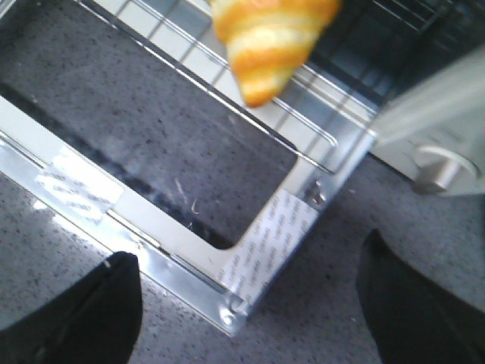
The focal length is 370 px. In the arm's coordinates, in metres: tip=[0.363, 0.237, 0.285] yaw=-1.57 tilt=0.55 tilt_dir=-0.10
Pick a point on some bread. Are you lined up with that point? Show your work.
Bread: at (270, 36)
Where the gripper would land: (237, 260)
Error right in the picture ≈ 0.015 m
Error up in the picture ≈ 0.108 m
Picture right, in the arm's axes = (cos(yaw), sin(yaw)) = (cos(-1.57), sin(-1.57)) = (0.001, -1.000)
Picture up, in the arm's axes = (-sin(yaw), cos(yaw)) = (1.000, 0.001)
Move = error right × picture right + error up × picture up = 0.015 × (0.001, -1.000) + 0.108 × (1.000, 0.001) = (0.108, -0.015) m
Target = tip + move = (0.363, 0.237) + (0.108, -0.015) = (0.471, 0.222) m
Distance to move = √(0.108² + (-0.015)²) = 0.109 m
Lined up (within 0.02 m)? 0.109 ≥ 0.02, so no
